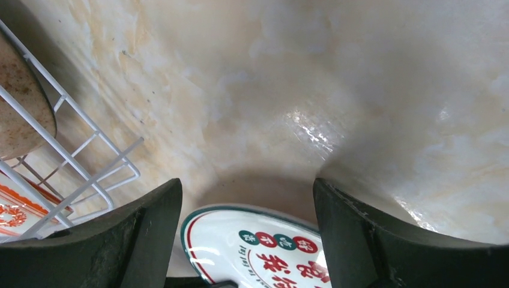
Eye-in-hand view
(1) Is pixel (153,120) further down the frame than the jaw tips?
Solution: No.
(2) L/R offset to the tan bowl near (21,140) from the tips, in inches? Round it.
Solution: Seen from the wrist camera, the tan bowl near (21,140) is offset from the fingertips by 6 inches to the left.
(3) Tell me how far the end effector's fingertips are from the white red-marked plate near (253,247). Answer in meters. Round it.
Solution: The distance separating the white red-marked plate near (253,247) from the fingertips is 0.08 meters.
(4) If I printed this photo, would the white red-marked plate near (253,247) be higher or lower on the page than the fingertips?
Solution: The white red-marked plate near (253,247) is lower in the photo.
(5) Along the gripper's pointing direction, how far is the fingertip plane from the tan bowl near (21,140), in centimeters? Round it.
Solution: Ignoring sideways offset, the tan bowl near (21,140) is ahead of the fingertips along the approach axis by 4 centimeters.
